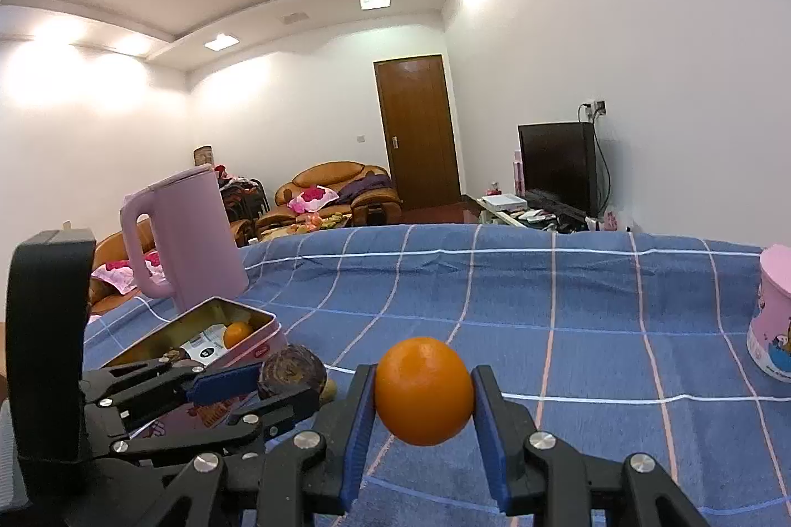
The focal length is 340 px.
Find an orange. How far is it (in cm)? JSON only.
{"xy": [421, 384], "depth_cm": 10.5}
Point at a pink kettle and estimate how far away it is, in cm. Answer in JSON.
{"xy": [199, 254], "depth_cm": 43.2}
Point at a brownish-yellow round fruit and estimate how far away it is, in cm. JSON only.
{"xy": [236, 331], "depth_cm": 31.3}
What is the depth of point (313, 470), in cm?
6.9
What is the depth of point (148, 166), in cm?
271.4
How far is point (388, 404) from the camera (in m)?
0.11
